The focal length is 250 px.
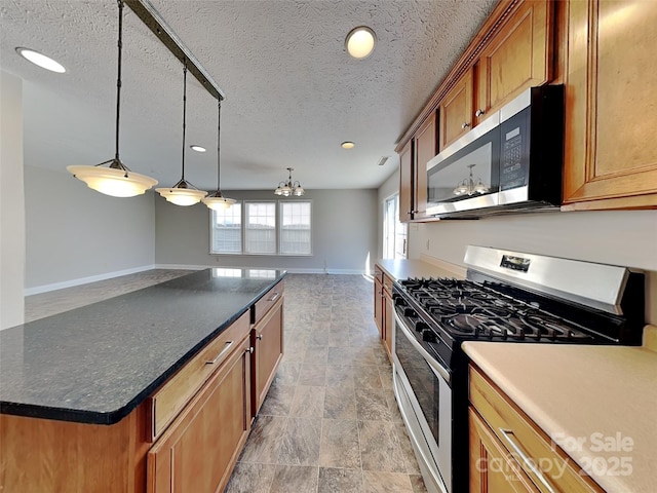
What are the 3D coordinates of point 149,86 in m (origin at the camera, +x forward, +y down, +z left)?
(1.95, -1.27, 1.42)

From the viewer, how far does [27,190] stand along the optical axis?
15.2 feet

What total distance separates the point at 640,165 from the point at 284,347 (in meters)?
2.86

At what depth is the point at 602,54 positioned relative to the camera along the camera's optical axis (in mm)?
773

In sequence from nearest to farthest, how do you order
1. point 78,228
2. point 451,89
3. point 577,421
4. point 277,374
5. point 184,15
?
point 577,421, point 184,15, point 451,89, point 277,374, point 78,228

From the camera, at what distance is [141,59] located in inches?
63.7

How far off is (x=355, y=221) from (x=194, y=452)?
645 cm

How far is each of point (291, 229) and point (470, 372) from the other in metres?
6.58

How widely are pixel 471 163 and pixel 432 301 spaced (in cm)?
79

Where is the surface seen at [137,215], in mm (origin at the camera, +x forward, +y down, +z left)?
(6977, -888, 5433)

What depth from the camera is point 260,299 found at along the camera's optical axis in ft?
5.30

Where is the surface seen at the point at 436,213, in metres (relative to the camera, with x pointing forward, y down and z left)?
(1.84, -0.25, -0.81)

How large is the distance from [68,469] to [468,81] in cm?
235

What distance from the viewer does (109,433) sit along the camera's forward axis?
62cm

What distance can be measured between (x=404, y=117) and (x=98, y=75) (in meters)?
2.53

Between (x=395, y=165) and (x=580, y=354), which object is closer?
(x=580, y=354)

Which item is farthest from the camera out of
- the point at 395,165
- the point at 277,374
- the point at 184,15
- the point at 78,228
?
the point at 78,228

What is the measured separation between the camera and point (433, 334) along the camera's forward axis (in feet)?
3.63

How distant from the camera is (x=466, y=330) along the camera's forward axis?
3.23 ft

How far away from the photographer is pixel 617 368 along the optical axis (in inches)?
28.8

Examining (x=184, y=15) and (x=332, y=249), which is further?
(x=332, y=249)

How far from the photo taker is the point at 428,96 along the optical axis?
200 cm
